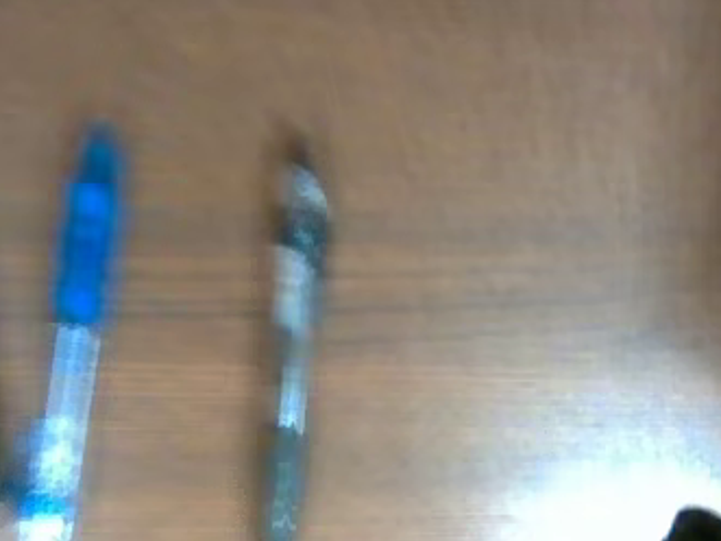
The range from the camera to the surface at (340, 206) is 8.4 in.
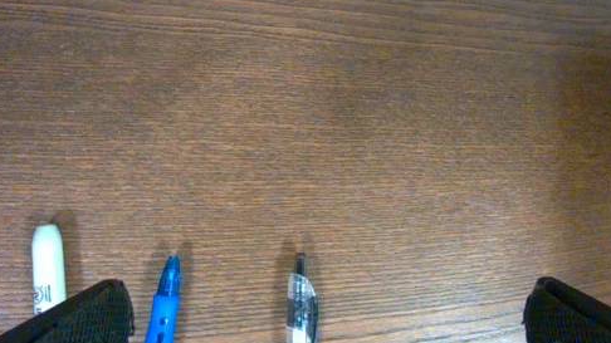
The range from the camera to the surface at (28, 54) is 7.6 in.
